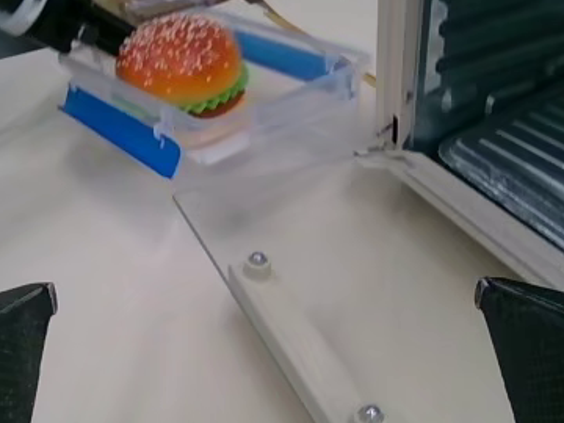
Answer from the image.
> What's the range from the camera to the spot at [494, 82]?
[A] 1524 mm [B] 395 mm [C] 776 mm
B
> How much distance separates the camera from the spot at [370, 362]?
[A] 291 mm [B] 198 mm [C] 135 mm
A
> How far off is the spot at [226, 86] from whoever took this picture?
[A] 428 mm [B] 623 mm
A
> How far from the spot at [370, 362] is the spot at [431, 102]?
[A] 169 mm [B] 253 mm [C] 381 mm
A
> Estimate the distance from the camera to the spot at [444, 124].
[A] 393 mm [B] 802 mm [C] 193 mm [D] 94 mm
A
